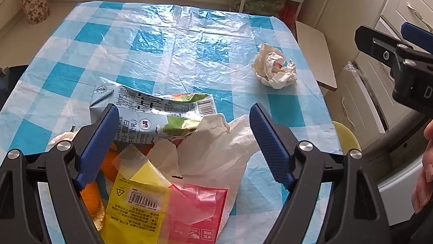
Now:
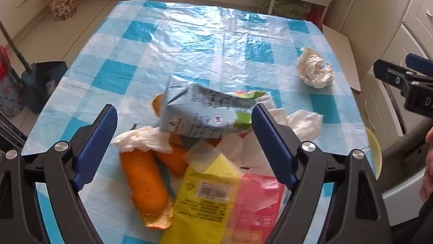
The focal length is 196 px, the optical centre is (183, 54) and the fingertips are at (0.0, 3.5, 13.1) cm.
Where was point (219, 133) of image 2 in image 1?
[150, 139]
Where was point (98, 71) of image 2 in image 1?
[49, 74]
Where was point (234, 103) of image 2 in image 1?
[167, 107]
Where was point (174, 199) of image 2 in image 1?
[106, 203]
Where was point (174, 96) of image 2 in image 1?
[98, 99]
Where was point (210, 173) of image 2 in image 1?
[136, 180]
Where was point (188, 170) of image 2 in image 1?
[118, 175]
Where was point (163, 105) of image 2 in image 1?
[91, 108]
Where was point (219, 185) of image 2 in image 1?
[150, 194]
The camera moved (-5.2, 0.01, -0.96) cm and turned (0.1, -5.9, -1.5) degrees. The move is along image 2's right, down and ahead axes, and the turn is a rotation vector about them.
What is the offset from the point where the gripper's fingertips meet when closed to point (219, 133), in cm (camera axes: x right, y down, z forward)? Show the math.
In image 1: (150, 139)
Lens distortion: too large to triangulate
Estimated depth ≈ 18.2 cm
Right of the camera ≈ 3.6 cm
Down from the camera ≈ 7.9 cm
Offset = (right, down, depth) − fingertips = (3.6, 7.9, 18.2) − (0.0, 3.5, 13.1) = (3.6, 4.4, 5.1) cm
Between the fingers? no
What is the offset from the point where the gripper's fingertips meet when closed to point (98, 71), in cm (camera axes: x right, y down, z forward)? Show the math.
In image 1: (49, 74)
Lens distortion: too large to triangulate
Estimated depth ≈ 28.1 cm
Right of the camera ≈ -13.1 cm
Down from the camera ≈ 2.6 cm
Offset = (right, down, depth) − fingertips = (-13.1, 2.6, 28.1) − (0.0, 3.5, 13.1) = (-13.1, -0.9, 15.0) cm
Between the fingers? no
